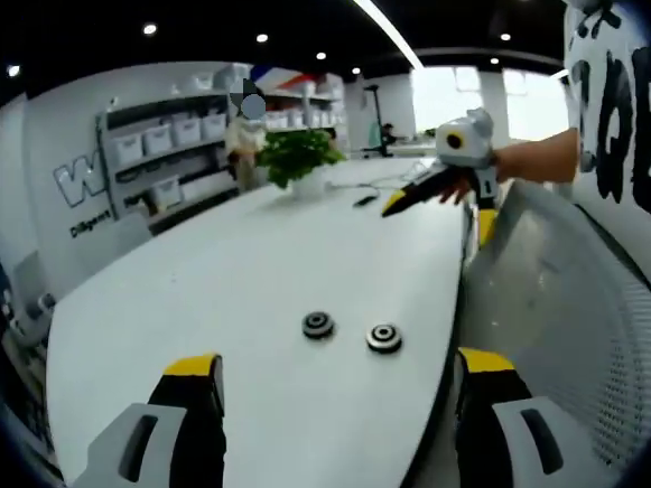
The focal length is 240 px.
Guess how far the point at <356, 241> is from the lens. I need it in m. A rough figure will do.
0.54 m.
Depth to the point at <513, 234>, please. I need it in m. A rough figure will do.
0.24 m.
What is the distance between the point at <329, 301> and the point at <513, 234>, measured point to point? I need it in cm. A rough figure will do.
29 cm.
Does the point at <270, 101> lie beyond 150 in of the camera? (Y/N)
N.
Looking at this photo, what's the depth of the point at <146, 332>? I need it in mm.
334 mm.
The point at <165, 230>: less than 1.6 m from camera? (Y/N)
N.
